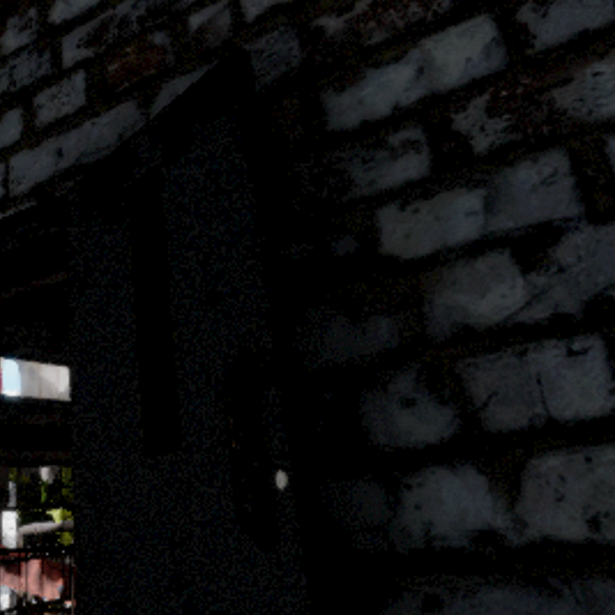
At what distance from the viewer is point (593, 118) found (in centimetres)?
206

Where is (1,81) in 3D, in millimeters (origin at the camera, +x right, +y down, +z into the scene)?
(-1467, -1082, 3237)

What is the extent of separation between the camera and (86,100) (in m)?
2.95

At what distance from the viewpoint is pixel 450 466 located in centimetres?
211

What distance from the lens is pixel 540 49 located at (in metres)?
2.14

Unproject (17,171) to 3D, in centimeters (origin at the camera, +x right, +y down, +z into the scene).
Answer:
(-130, -61, 308)

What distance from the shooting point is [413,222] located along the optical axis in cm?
224

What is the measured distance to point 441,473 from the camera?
212cm

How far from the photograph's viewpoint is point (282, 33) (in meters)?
2.54

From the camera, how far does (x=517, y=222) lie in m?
2.11

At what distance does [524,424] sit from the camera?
6.71ft
